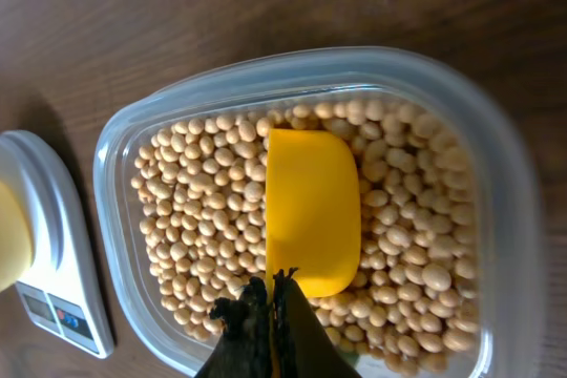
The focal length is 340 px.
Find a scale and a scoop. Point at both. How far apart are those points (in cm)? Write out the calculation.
Scale: at (58, 285), depth ~ 32.2 cm
Scoop: at (312, 194), depth ~ 11.1 cm
Gap in the image plane ~ 22.9 cm
Depth gap = 32.2 - 11.1 = 21.1 cm
Straight-line distance = sqrt(gap in the image plane**2 + depth gap**2) = sqrt(22.9**2 + 21.1**2) = 31.1 cm
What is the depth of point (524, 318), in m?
0.080
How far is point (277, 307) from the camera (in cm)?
8.1
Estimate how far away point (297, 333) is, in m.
0.066
